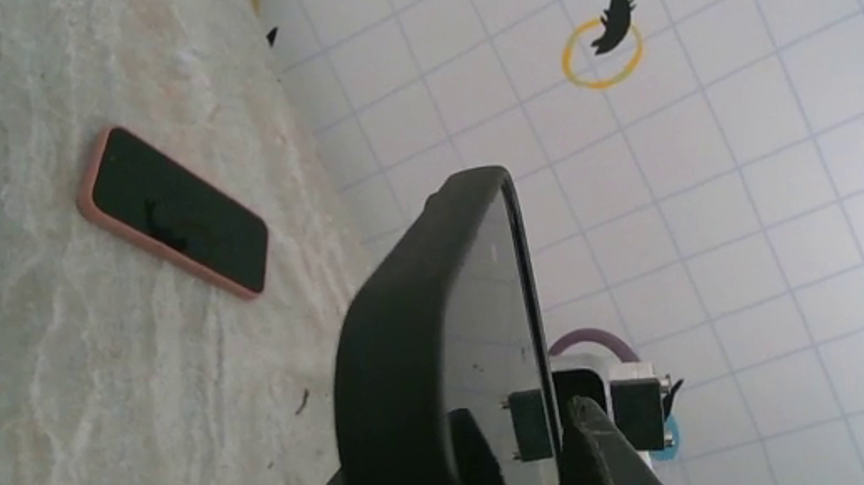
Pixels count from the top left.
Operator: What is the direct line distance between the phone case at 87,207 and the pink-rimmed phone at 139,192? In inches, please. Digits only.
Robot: 1.5
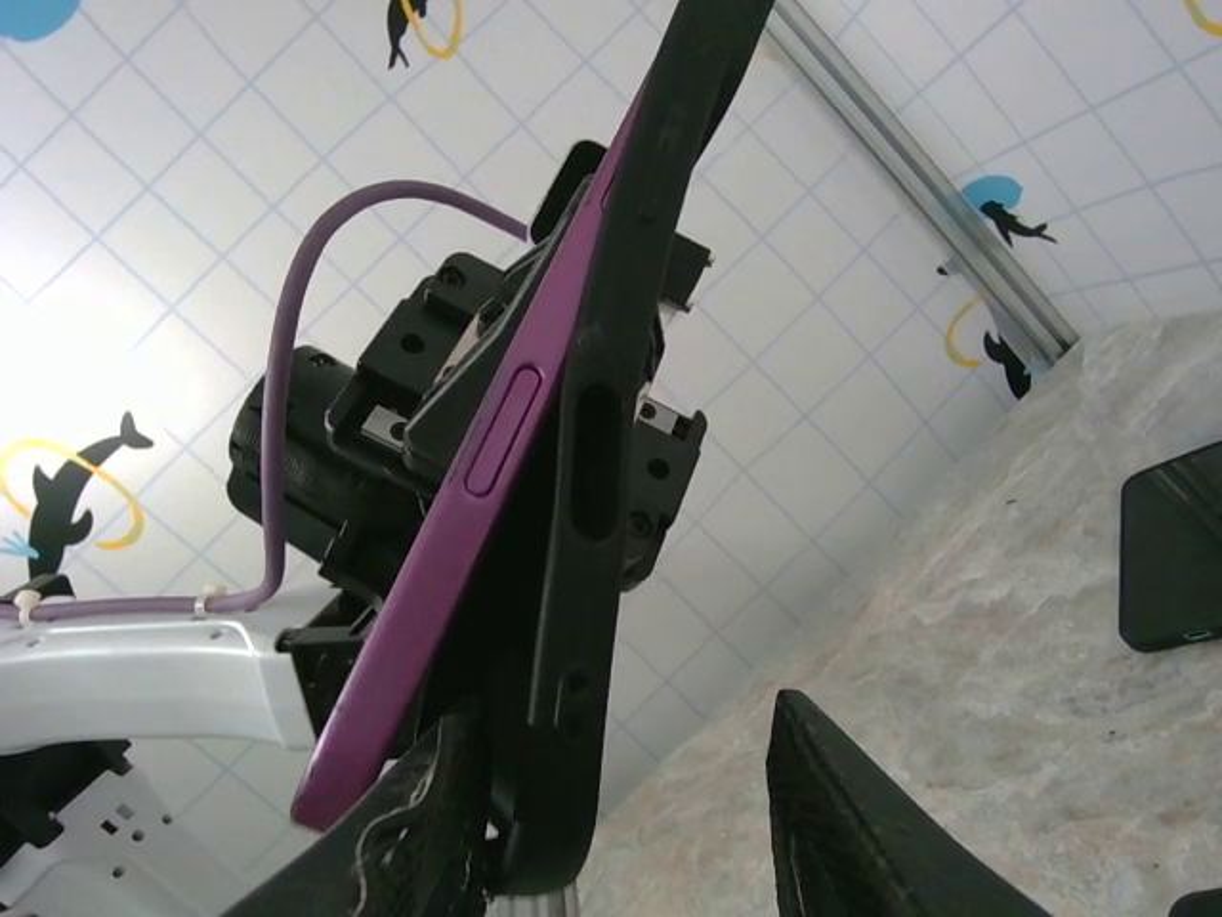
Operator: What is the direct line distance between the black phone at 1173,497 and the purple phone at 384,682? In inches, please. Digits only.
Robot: 20.2
